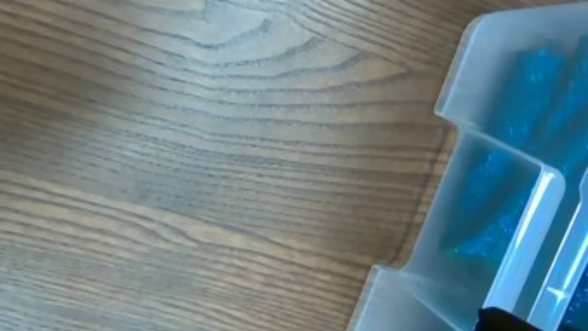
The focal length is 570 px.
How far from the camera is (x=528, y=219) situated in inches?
10.79

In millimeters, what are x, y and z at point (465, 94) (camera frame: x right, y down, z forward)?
(101, -44, 360)

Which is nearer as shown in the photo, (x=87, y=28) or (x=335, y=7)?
(x=87, y=28)

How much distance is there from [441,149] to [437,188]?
0.082 feet

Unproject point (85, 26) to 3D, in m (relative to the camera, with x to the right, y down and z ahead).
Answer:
(-0.108, -0.072, 0.277)

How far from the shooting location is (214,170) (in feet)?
1.060

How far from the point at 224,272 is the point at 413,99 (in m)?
0.155

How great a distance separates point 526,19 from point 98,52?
23.9 cm

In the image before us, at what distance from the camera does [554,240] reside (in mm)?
254

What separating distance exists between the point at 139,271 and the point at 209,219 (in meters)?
0.051

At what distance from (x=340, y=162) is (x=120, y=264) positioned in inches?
5.67

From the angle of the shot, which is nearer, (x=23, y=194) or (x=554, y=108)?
(x=23, y=194)

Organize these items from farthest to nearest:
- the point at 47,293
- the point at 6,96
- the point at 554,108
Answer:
the point at 554,108
the point at 47,293
the point at 6,96

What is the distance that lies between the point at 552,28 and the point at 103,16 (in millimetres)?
246

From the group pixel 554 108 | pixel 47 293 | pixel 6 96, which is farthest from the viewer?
pixel 554 108

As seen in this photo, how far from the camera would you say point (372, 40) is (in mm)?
336

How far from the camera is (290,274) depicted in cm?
36.0

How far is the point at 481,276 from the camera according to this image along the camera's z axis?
0.361 m

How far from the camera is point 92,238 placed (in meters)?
0.309

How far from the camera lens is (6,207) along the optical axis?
287mm

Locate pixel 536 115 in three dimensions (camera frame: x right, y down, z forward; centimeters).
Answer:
(13.7, -3.0, 35.0)

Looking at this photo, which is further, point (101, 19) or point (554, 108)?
point (554, 108)

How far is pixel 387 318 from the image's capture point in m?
0.391
